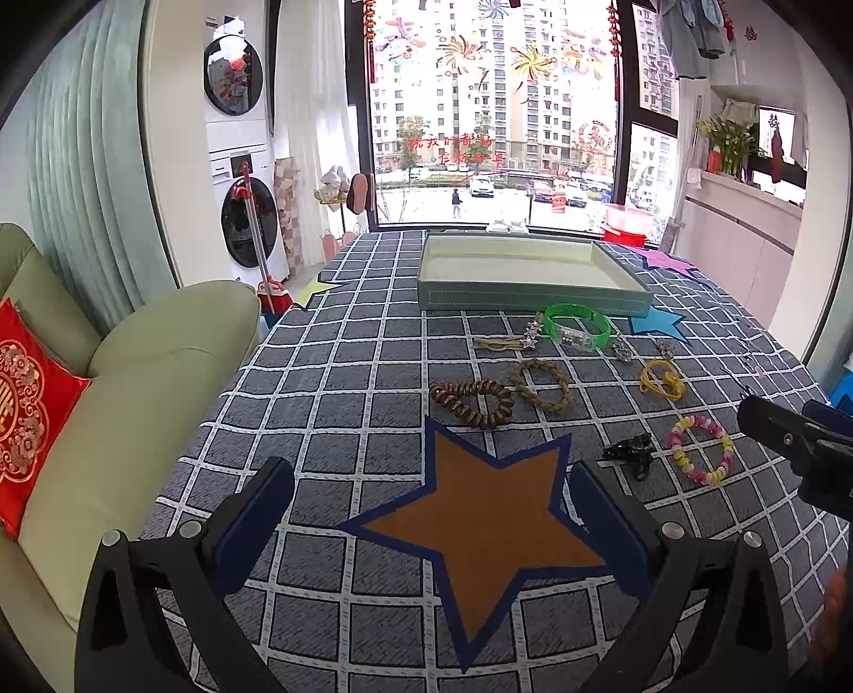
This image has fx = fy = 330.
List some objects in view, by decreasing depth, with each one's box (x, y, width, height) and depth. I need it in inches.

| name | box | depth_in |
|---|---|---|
| red plastic bucket | [601, 223, 45, 25] | 69.0 |
| white washing machine | [211, 145, 78, 142] | 44.0 |
| green rectangular tray | [417, 231, 236, 86] | 17.7 |
| brown braided bracelet | [510, 359, 62, 54] | 10.2 |
| yellow hair tie | [640, 359, 53, 70] | 9.4 |
| brown braided bracelet | [430, 380, 84, 50] | 9.0 |

